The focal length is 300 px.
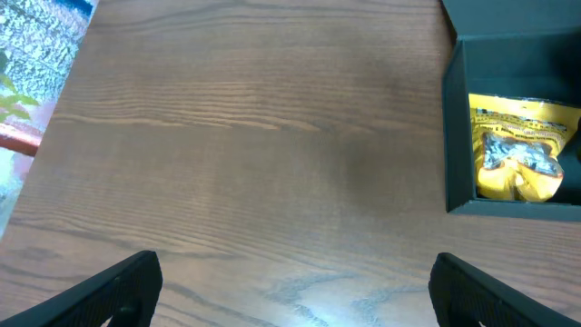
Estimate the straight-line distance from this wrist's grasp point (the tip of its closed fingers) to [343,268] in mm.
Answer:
278

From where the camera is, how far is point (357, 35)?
0.446 m

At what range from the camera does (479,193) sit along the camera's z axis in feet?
1.009

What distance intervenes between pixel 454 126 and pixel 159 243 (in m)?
0.411

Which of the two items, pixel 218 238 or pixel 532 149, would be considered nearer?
pixel 532 149

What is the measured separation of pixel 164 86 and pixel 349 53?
315 millimetres

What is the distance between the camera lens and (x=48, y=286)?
1.440ft

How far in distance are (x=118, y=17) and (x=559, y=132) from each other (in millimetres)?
753

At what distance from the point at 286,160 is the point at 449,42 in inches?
11.07

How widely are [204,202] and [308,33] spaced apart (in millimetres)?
307

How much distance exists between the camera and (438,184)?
0.354m

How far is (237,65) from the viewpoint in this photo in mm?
482

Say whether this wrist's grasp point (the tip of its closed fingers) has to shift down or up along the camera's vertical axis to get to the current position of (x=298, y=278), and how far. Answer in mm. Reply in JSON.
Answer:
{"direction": "down", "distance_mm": 106}

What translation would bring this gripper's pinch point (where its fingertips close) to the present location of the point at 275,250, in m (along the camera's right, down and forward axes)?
(-0.021, 0.077, 0.281)

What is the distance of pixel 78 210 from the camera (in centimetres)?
46.9

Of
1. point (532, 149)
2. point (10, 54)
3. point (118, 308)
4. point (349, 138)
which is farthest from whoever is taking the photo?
point (10, 54)

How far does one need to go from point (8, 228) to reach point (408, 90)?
2.214 ft

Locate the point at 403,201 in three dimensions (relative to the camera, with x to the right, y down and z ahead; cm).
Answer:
(13.4, 4.6, 35.8)

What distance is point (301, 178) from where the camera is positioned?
397 millimetres

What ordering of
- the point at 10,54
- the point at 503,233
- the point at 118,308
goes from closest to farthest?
the point at 118,308 → the point at 503,233 → the point at 10,54

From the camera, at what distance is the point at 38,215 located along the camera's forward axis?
0.485m

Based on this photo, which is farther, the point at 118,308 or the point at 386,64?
the point at 386,64

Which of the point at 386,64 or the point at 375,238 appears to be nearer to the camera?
the point at 375,238

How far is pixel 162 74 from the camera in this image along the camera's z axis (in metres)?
0.516

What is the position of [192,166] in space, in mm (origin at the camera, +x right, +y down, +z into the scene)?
(-152, 5, 444)

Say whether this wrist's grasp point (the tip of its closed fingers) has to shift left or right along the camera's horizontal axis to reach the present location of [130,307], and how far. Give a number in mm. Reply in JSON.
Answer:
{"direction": "left", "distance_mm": 44}

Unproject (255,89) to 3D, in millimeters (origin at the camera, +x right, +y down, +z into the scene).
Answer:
(-58, -115, 459)
